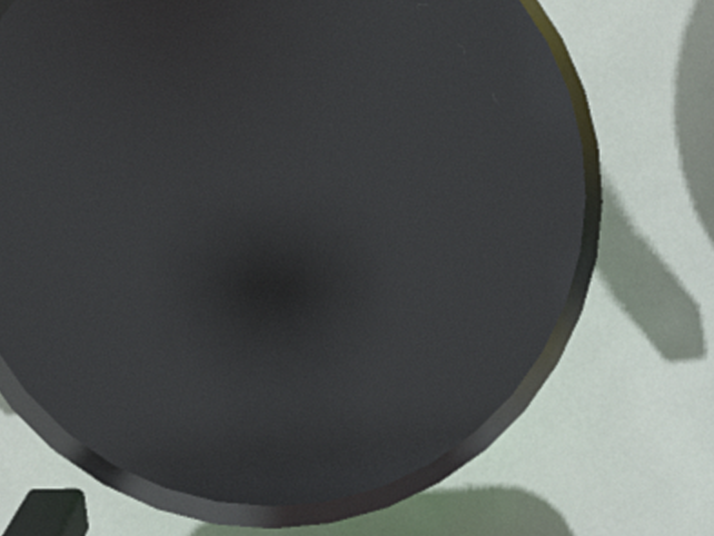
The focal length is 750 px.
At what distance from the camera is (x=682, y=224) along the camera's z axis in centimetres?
13.4

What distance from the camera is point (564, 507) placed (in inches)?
5.13

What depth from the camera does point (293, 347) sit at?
0.091 meters

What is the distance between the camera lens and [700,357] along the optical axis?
5.26 inches

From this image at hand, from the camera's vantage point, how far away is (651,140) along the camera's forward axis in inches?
5.26

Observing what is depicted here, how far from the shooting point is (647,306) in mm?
133

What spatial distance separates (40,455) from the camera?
0.121m

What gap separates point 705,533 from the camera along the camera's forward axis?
0.133 metres
